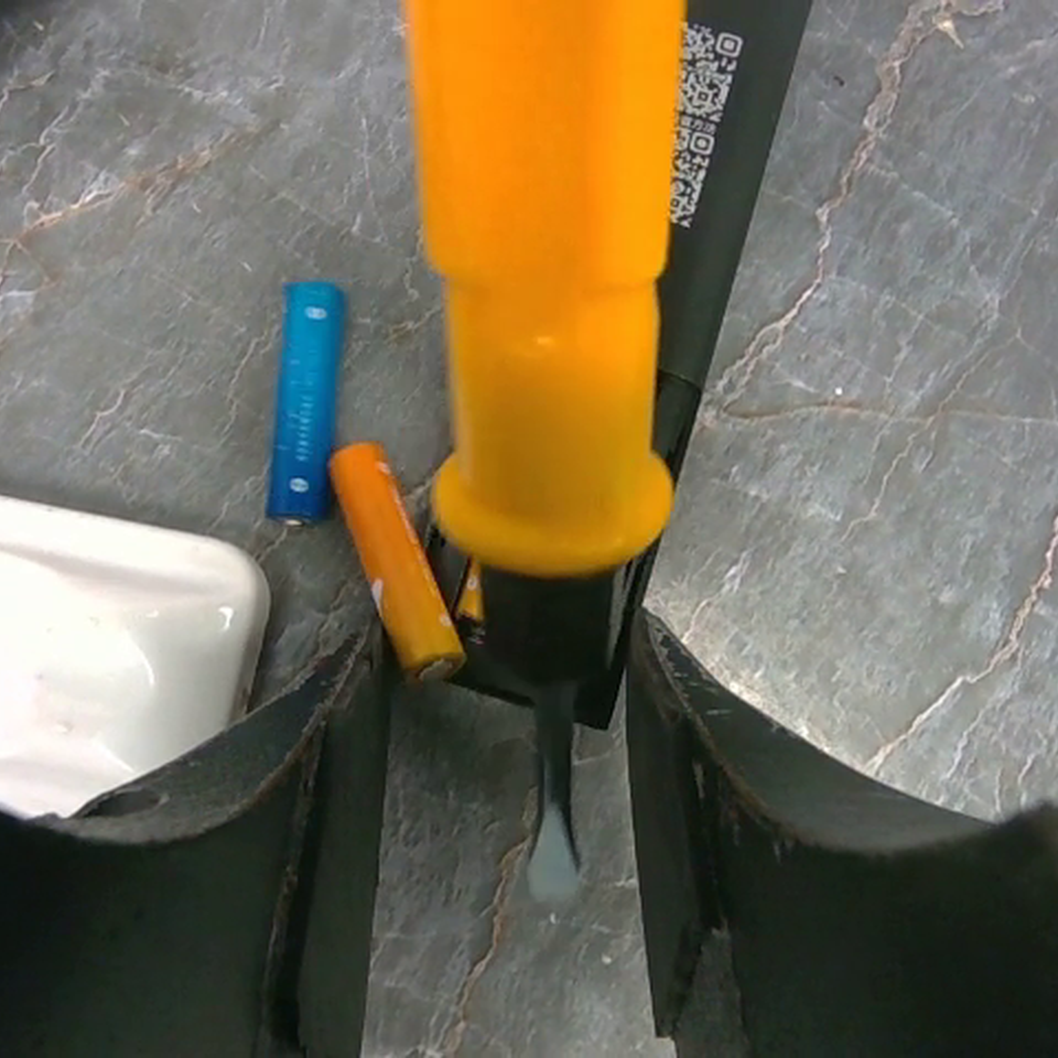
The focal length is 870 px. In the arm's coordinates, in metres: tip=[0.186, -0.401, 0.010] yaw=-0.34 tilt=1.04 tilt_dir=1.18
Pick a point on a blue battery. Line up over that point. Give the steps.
Blue battery: at (307, 400)
Going straight down, the gripper lands at: (509, 645)
Gap right in the picture ≈ -0.037 m
Gap up in the picture ≈ 0.043 m
Picture right, in the arm's axes = (cos(yaw), sin(yaw)) = (cos(-0.34), sin(-0.34)) = (0.943, -0.333)
Picture up, in the arm's axes = (-sin(yaw), cos(yaw)) = (0.333, 0.943)
Move = gap right × picture right + gap up × picture up = -0.037 × (0.943, -0.333) + 0.043 × (0.333, 0.943) = (-0.021, 0.053) m
New position = tip + move = (0.186, -0.401) + (-0.021, 0.053) = (0.165, -0.348) m
Length of the move = √((-0.021)² + 0.053²) = 0.057 m
Lined up to begin with (within 0.02 m)? 0.057 ≥ 0.02, so no
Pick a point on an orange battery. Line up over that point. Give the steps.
Orange battery: at (393, 558)
Going straight down, the gripper lands at: (509, 645)
Gap right in the picture ≈ -0.020 m
Gap up in the picture ≈ 0.014 m
Picture right, in the arm's axes = (cos(yaw), sin(yaw)) = (cos(-0.34), sin(-0.34)) = (0.943, -0.333)
Picture up, in the arm's axes = (-sin(yaw), cos(yaw)) = (0.333, 0.943)
Move = gap right × picture right + gap up × picture up = -0.020 × (0.943, -0.333) + 0.014 × (0.333, 0.943) = (-0.014, 0.020) m
New position = tip + move = (0.186, -0.401) + (-0.014, 0.020) = (0.172, -0.381) m
Length of the move = √((-0.014)² + 0.020²) = 0.024 m
Lined up to begin with (within 0.02 m)? 0.024 ≥ 0.02, so no
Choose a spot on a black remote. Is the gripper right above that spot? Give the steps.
Black remote: at (743, 133)
Going straight down, the gripper lands at: (509, 645)
Gap right in the picture ≈ 0.040 m
Gap up in the picture ≈ 0.087 m
Picture right, in the arm's axes = (cos(yaw), sin(yaw)) = (cos(-0.34), sin(-0.34)) = (0.943, -0.333)
Picture up, in the arm's axes = (-sin(yaw), cos(yaw)) = (0.333, 0.943)
Move = gap right × picture right + gap up × picture up = 0.040 × (0.943, -0.333) + 0.087 × (0.333, 0.943) = (0.067, 0.069) m
New position = tip + move = (0.186, -0.401) + (0.067, 0.069) = (0.253, -0.332) m
Length of the move = √(0.067² + 0.069²) = 0.096 m
Lined up (within 0.02 m)? 0.096 ≥ 0.02, so no
